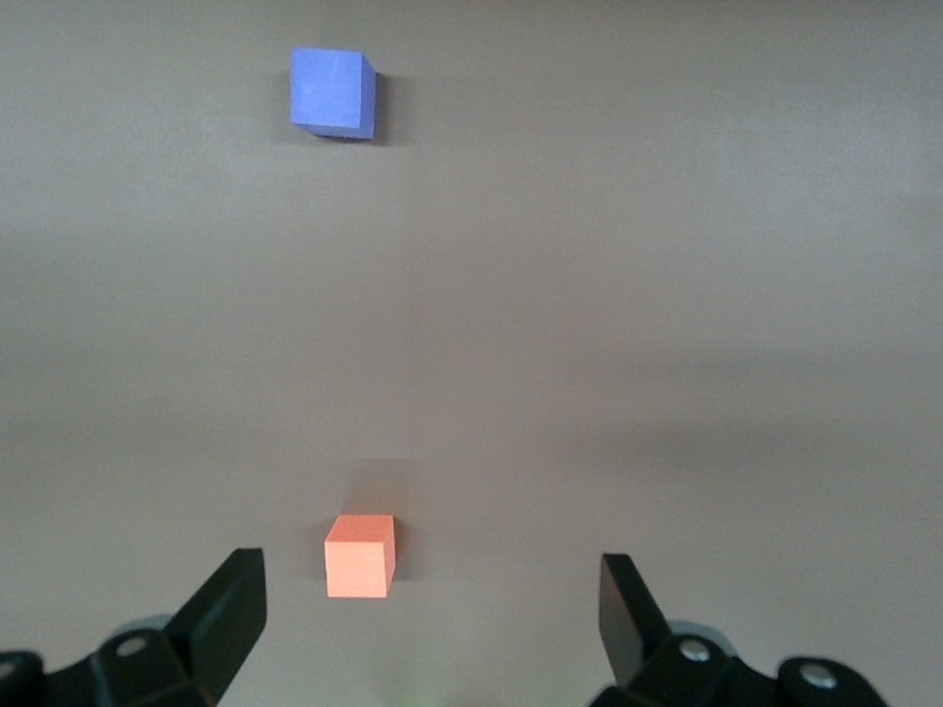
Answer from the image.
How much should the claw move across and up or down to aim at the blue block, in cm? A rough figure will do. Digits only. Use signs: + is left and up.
11, 25
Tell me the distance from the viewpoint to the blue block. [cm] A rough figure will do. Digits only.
48
